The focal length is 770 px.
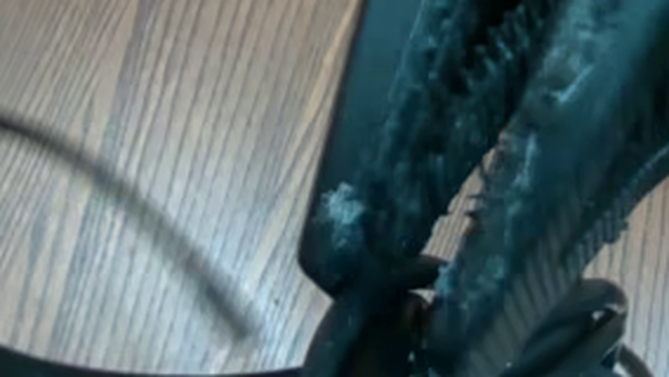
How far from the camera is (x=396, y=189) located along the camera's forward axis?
75 mm

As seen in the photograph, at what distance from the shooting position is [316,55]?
471 mm

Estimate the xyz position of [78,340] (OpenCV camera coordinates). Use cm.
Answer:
(-13.9, 8.3, 41.5)

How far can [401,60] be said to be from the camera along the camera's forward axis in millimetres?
74

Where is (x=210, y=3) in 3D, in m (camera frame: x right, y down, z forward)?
(-0.075, -0.111, 0.477)

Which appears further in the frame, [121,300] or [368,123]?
[121,300]

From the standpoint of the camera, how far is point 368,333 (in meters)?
0.081

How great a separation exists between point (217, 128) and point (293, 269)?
3.73 inches

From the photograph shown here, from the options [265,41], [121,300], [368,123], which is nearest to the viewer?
[368,123]

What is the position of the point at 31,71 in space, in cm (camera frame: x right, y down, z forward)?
(-17.6, -6.7, 45.7)

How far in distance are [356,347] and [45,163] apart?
0.398 meters

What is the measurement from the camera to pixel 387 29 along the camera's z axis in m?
0.074

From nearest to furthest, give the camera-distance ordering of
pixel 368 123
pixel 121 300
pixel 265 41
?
pixel 368 123, pixel 121 300, pixel 265 41

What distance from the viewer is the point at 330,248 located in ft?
0.251

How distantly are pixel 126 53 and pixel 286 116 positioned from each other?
102 mm

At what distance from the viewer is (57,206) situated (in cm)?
43.5

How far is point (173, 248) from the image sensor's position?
0.433 meters

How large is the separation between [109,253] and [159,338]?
55 millimetres

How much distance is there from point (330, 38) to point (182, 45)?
0.292ft

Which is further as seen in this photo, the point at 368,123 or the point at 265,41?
the point at 265,41

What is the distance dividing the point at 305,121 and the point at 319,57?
0.137 feet

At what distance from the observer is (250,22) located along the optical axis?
1.558 ft
